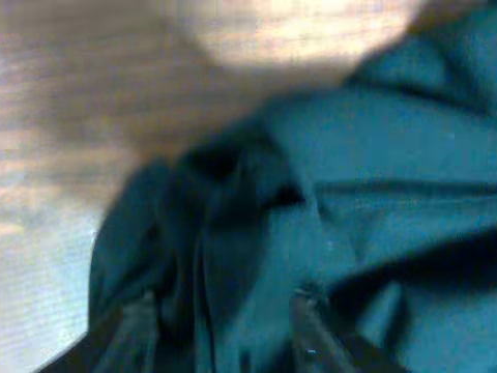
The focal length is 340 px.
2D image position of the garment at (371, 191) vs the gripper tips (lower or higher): Higher.
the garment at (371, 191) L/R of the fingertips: Right.
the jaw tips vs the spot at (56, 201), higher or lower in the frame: Lower.
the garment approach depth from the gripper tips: 0.075 metres.
